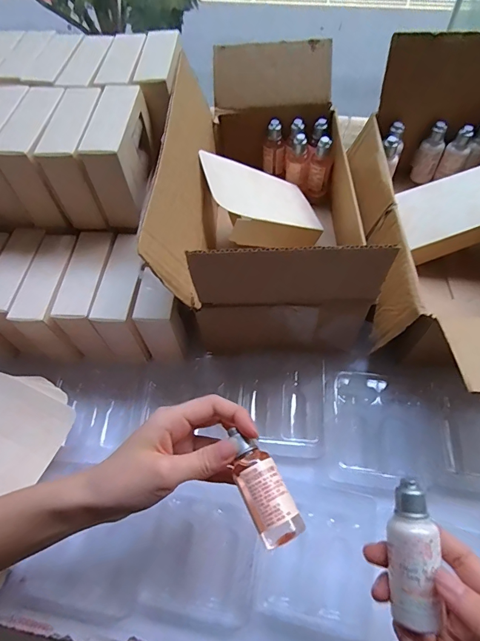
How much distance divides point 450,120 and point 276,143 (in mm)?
225

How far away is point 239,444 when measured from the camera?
26.5 centimetres

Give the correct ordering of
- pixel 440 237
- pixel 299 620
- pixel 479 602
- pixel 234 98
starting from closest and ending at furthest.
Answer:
pixel 479 602, pixel 299 620, pixel 440 237, pixel 234 98

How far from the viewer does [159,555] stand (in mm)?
328

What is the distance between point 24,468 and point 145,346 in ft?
0.492

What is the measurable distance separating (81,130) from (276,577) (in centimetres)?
42.7

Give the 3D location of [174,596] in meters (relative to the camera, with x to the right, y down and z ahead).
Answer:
(-0.053, 0.224, 0.313)

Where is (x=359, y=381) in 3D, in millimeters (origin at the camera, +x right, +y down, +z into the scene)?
(120, 62, 389)

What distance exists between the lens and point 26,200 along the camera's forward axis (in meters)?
0.381

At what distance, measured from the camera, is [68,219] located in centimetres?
39.9

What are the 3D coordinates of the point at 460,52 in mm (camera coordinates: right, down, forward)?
(265, -321, 461)

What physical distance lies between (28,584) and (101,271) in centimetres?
27.3

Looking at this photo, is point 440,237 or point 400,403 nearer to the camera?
point 400,403

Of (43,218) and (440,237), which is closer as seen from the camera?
(43,218)

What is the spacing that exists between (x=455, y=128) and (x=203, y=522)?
552mm

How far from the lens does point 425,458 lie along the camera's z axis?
0.356 meters

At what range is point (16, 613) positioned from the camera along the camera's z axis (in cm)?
31.0

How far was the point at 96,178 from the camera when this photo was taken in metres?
0.360

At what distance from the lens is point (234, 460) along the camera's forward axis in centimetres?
26.5

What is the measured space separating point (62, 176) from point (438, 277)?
42.1 centimetres

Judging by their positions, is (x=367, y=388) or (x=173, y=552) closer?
(x=173, y=552)

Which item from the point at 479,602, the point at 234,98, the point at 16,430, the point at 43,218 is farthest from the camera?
the point at 234,98

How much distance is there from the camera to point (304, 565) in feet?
1.038
